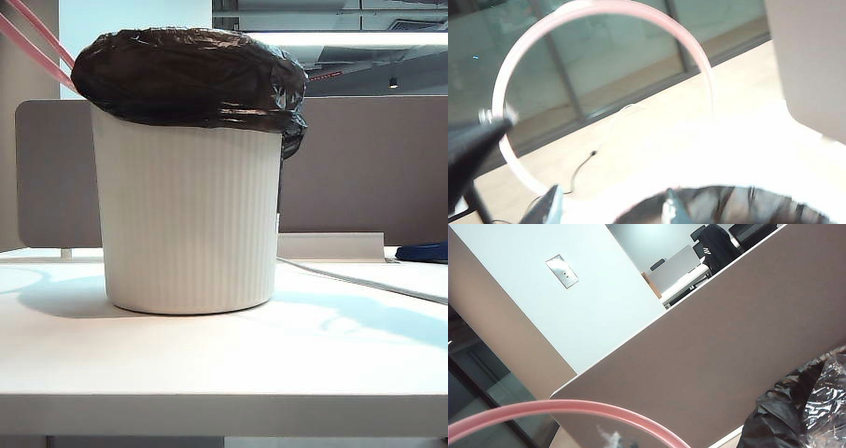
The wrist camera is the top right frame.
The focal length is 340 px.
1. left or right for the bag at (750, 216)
right
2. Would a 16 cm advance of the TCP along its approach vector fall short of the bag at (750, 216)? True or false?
False.
